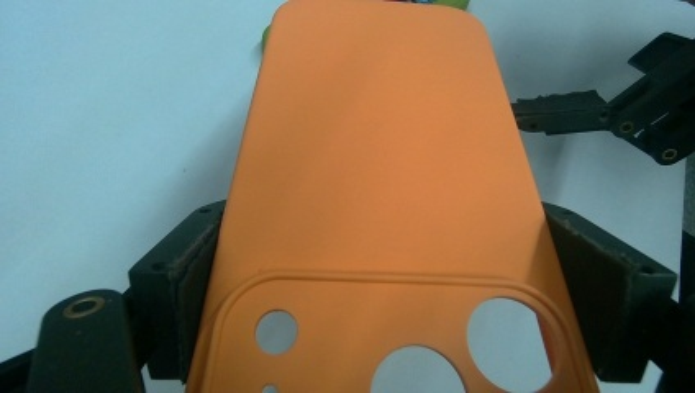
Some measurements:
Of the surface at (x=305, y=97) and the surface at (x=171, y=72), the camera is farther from the surface at (x=171, y=72).
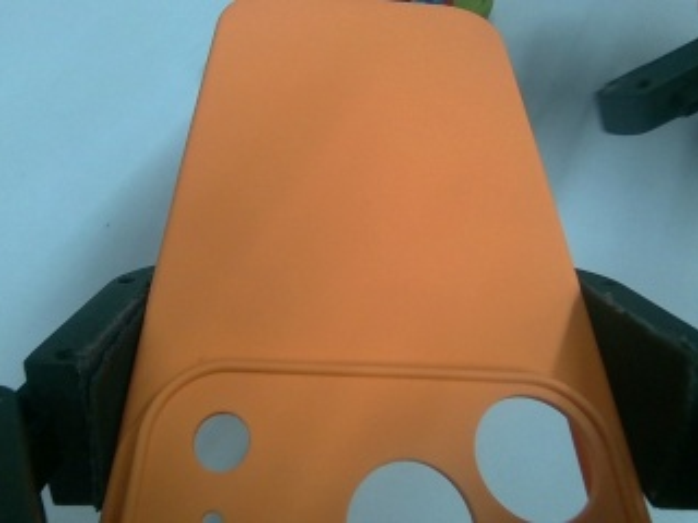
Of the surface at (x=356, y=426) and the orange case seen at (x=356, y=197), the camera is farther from the orange case seen at (x=356, y=197).
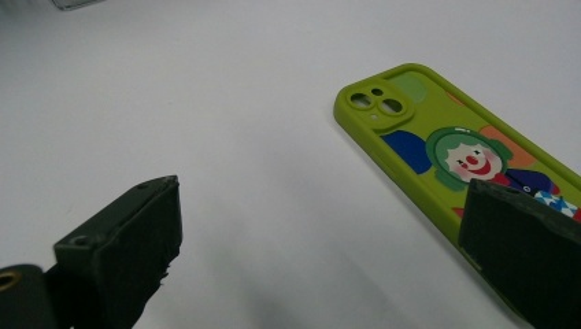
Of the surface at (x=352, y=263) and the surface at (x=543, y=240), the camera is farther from the surface at (x=352, y=263).
